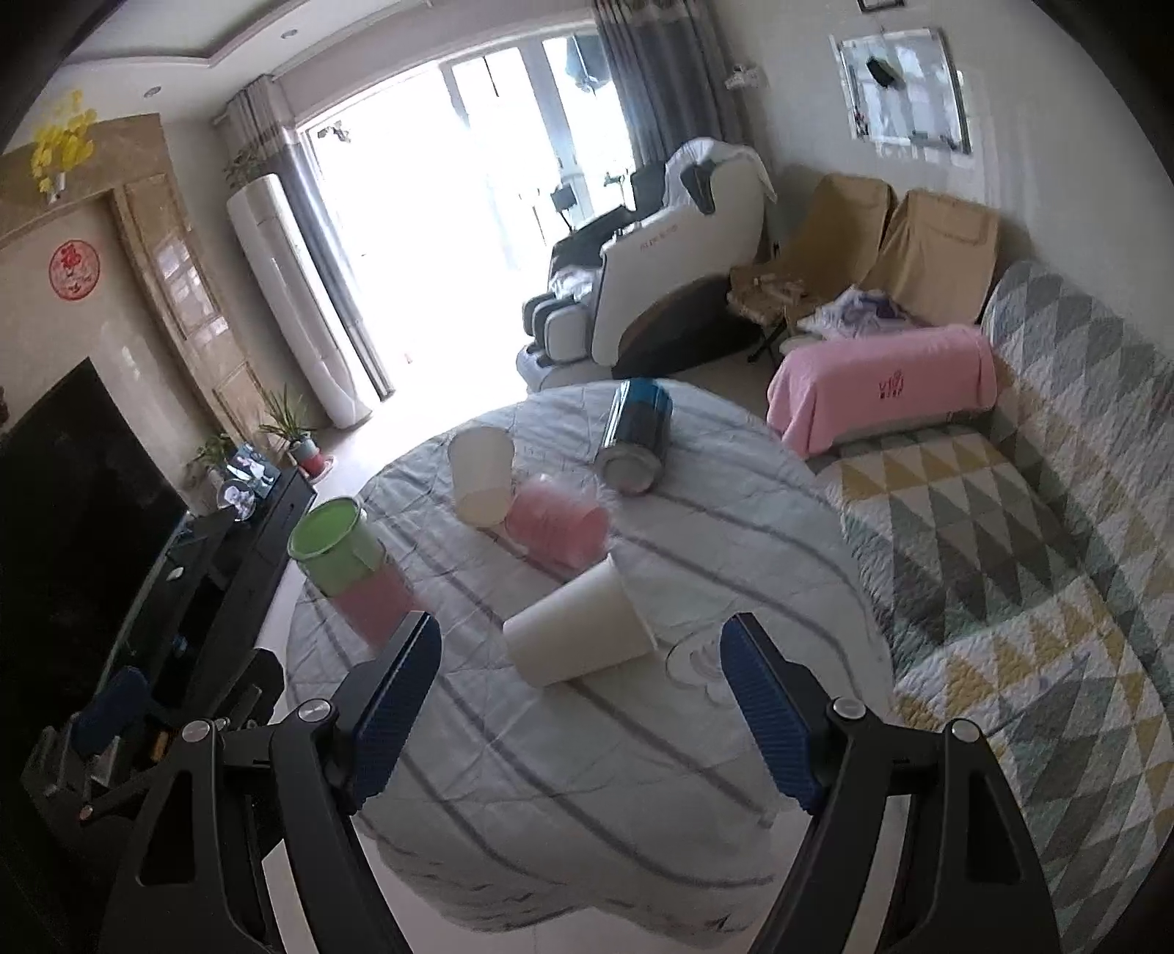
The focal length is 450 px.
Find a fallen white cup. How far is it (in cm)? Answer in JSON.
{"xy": [580, 635], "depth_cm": 26.9}
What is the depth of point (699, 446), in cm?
45.0
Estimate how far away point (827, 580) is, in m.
0.303
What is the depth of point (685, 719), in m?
0.257
